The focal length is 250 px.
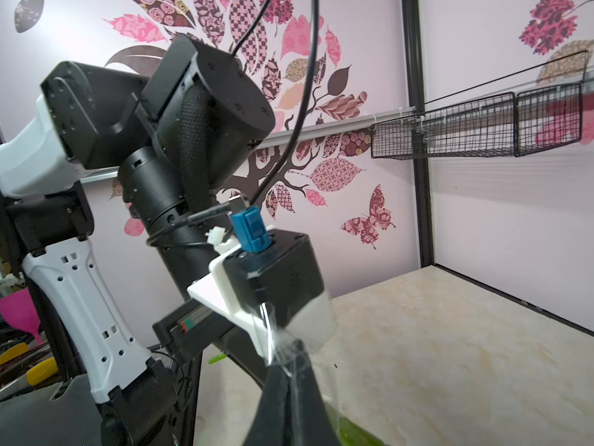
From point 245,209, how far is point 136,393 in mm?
356

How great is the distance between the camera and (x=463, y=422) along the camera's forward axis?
373 millimetres

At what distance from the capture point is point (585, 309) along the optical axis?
504 millimetres

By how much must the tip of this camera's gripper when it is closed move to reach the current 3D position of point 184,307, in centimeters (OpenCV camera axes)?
(-6.7, 0.0, 5.5)

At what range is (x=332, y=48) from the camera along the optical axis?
0.668 metres

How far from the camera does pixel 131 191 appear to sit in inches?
7.17

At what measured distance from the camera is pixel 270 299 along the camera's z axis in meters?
0.092

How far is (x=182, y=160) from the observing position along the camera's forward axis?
0.507 ft

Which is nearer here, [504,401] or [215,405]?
[504,401]

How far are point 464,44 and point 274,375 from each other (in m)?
0.789

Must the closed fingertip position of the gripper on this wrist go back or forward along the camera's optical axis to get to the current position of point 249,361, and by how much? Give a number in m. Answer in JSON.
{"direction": "forward", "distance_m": 0.069}

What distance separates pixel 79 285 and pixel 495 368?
654 millimetres

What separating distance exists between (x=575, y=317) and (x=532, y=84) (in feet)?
1.444

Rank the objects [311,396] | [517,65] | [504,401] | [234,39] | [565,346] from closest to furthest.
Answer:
[311,396] < [504,401] < [565,346] < [517,65] < [234,39]

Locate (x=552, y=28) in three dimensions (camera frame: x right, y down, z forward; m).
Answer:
(0.457, -0.324, 0.446)

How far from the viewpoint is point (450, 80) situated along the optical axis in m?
0.643

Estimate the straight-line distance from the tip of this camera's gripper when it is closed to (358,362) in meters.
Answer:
0.475

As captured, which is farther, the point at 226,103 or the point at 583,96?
the point at 583,96

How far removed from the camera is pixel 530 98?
477 mm

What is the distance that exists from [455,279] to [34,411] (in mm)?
1036

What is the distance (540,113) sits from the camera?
0.480 metres

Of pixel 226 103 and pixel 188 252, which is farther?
pixel 188 252

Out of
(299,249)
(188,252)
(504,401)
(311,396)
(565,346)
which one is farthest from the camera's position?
(565,346)

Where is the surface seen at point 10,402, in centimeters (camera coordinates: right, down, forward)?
(-65.0, 37.9, 56.1)

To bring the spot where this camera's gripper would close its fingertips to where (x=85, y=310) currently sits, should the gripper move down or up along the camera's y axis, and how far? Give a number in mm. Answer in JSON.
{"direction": "down", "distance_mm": 56}

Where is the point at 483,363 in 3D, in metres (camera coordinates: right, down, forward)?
(0.329, 0.230, 0.457)

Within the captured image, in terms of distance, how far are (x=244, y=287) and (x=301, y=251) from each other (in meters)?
0.026
